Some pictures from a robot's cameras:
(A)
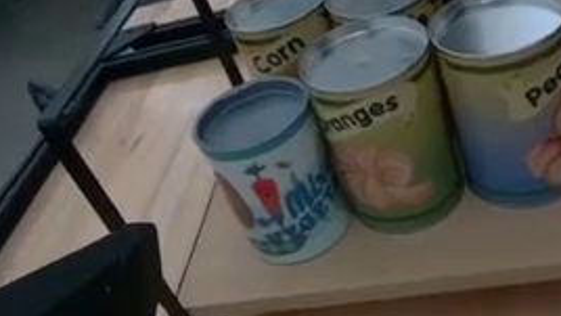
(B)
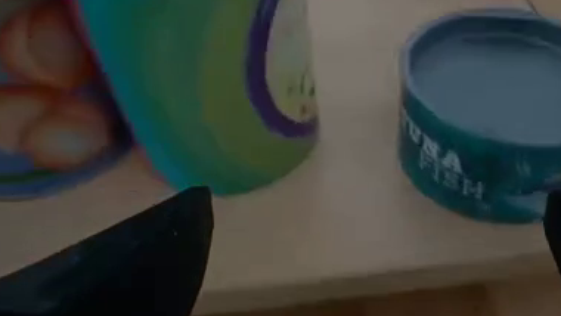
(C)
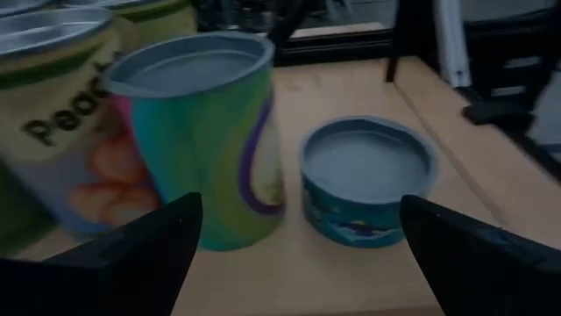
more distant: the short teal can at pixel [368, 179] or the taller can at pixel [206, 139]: the short teal can
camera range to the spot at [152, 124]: 0.096 m
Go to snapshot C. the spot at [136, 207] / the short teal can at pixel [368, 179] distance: 0.114 m
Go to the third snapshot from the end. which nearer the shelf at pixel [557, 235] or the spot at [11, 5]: the shelf at pixel [557, 235]
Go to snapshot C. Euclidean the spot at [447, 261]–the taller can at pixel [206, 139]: 0.086 m
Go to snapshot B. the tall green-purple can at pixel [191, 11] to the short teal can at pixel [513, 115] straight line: 0.087 m
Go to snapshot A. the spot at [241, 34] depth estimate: 0.407 m
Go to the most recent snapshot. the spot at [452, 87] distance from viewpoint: 0.338 m
